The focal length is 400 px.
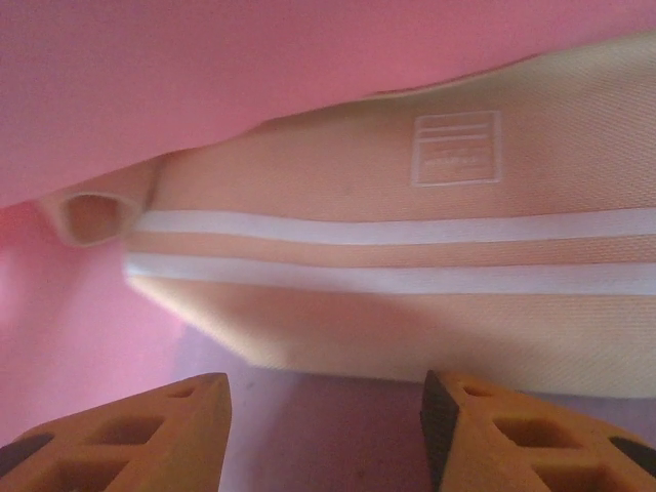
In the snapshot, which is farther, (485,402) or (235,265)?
(235,265)

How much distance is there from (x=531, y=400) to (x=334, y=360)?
49 mm

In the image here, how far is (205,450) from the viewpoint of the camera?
0.076 m

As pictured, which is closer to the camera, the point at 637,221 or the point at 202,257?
the point at 637,221

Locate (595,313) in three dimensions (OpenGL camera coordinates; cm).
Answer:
(5.7, -1.5, -8.5)

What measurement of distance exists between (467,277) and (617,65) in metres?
0.059

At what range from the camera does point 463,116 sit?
10.2cm

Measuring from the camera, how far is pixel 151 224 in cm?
12.7

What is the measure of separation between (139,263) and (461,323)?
0.318 ft

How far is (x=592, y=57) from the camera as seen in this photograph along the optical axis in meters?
0.093

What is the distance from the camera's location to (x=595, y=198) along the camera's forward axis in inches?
3.50

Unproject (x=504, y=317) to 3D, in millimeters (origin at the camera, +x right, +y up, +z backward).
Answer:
(40, -16, -91)

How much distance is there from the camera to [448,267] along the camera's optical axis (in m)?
0.096

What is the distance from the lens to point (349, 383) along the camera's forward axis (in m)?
0.111

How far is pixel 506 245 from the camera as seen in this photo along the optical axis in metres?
0.093

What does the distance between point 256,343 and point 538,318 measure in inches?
2.88
